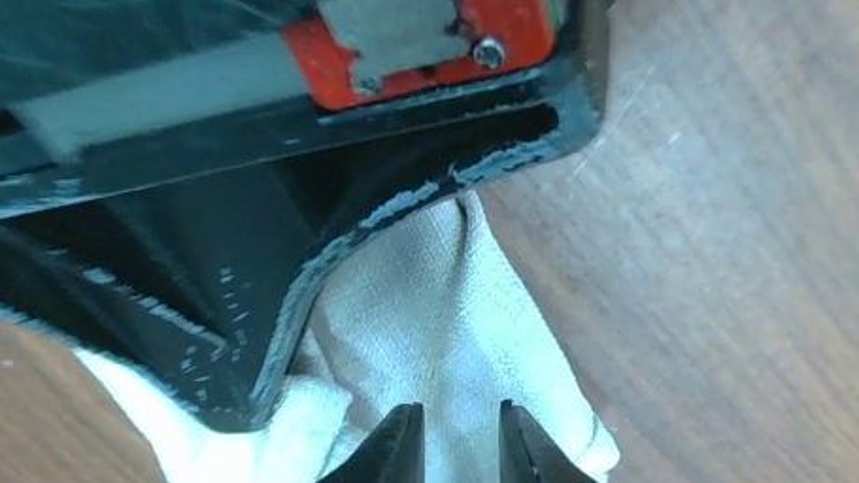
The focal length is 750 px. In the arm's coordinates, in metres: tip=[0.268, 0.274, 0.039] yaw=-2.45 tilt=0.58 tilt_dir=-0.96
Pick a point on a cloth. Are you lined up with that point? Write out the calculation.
Cloth: pixel (452, 340)
Going straight down, the gripper lands at: (455, 380)
Offset right in the image ≈ -0.001 m
Offset up in the image ≈ 0.010 m
Image right, in the arm's axes = (cos(yaw), sin(yaw)) = (cos(-2.45), sin(-2.45)) = (-0.770, -0.638)
Image up, in the arm's axes = (-sin(yaw), cos(yaw)) = (0.638, -0.770)
Move = offset right * image right + offset up * image up = -0.001 * (-0.770, -0.638) + 0.010 * (0.638, -0.770) = (0.007, -0.007) m
New position = tip + move = (0.268, 0.274) + (0.007, -0.007) = (0.275, 0.267) m
Distance to move = sqrt(0.007^2 + (-0.007)^2) = 0.010 m
Lined up (within 0.02 m)? 0.010 < 0.02, so yes
